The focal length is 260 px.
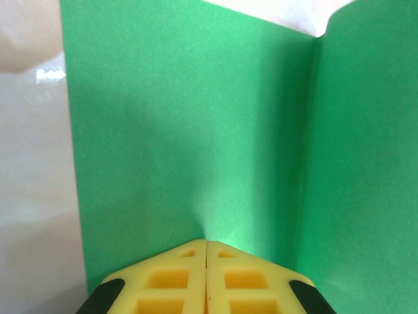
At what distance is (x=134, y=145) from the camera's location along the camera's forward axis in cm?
6.1

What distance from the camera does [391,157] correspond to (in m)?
0.068

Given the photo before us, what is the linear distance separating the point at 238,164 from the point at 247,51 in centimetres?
3.4

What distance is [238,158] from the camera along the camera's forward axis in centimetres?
8.4

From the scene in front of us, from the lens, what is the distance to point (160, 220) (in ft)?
0.238

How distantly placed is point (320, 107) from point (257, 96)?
24 mm

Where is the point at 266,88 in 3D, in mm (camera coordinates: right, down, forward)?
(20, -23, 83)

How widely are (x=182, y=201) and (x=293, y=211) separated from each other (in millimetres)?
55

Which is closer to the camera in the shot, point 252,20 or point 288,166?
point 252,20

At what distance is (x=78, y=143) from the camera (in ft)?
0.179

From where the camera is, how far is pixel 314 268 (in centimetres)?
10.1

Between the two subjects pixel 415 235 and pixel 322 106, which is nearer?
pixel 415 235

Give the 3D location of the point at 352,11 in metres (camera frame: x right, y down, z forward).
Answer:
(0.041, -0.041, 0.070)

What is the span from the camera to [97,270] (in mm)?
67

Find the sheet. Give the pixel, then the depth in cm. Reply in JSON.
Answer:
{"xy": [196, 130], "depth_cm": 7.0}

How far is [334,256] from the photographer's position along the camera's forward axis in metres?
0.091

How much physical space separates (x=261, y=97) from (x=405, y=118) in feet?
0.126

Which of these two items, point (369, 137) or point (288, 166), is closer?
point (369, 137)
